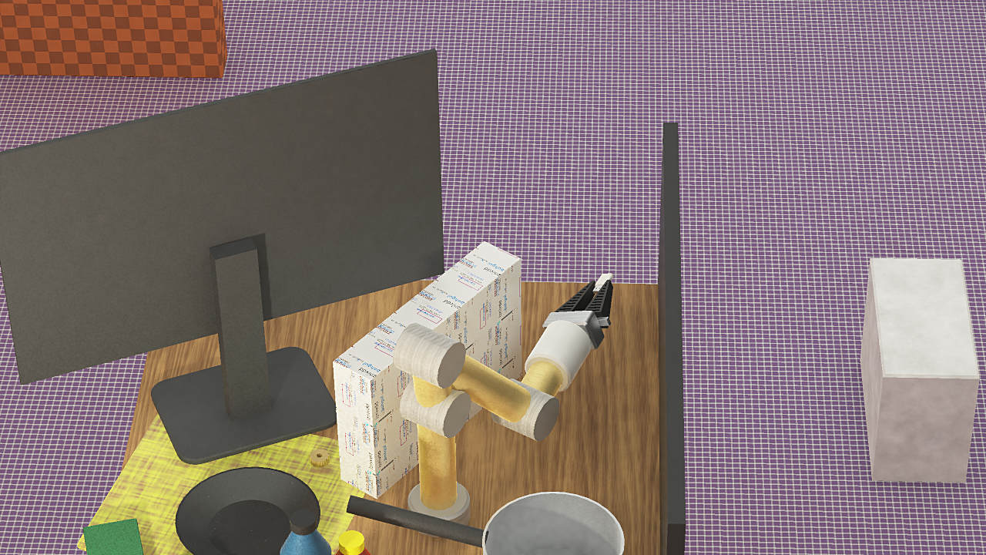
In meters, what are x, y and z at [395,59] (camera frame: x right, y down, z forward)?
(-0.120, -0.267, 3.226)

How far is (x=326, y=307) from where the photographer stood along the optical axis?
11.906 ft

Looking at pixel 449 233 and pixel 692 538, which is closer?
pixel 692 538

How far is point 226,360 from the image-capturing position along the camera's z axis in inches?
132.65

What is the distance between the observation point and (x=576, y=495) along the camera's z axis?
3196 millimetres

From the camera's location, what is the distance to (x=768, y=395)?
4729mm

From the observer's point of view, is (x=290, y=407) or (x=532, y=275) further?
(x=532, y=275)

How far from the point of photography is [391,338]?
3266 millimetres

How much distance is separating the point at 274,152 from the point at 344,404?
324 millimetres

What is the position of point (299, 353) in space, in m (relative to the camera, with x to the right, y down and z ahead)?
(-0.261, 0.102, 3.539)

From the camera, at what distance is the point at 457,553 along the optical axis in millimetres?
3256

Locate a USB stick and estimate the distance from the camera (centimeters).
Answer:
[602, 281], 346.7 centimeters

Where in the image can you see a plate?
(243,512)

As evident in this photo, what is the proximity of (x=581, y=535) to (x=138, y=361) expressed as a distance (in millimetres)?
1775

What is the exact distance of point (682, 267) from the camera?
5.017 meters

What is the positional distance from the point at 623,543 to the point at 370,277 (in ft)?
1.739

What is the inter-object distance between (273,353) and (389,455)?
0.306 metres

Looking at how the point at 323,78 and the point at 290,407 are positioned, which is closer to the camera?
the point at 323,78

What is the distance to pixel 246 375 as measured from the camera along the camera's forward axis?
11.146 feet
